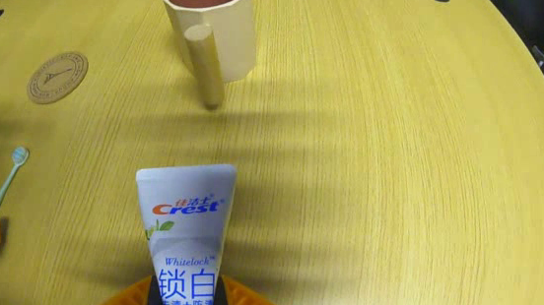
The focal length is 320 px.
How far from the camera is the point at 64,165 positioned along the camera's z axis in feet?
0.884

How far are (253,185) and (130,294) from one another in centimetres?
16.4

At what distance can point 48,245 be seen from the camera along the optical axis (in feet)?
0.748

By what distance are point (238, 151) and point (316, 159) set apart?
0.069 meters

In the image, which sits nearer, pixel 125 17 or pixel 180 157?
pixel 180 157

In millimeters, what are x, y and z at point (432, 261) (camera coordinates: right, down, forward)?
(144, 102, 233)

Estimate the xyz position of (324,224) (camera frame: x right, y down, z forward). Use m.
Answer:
(0.045, 0.065, 0.249)

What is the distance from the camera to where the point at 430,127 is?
294 millimetres

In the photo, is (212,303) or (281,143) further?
(281,143)

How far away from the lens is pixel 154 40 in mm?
356

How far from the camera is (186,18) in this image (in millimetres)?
241

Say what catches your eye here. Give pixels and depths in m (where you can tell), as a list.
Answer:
- white toothpaste tube (185,232): 0.126 m
- beige cup (215,23)

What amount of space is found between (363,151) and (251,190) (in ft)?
0.353

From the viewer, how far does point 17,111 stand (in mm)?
304

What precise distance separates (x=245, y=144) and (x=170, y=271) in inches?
7.02

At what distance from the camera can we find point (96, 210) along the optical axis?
24.9 cm

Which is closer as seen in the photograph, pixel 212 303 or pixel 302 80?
pixel 212 303

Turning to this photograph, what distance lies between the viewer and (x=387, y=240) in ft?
0.795
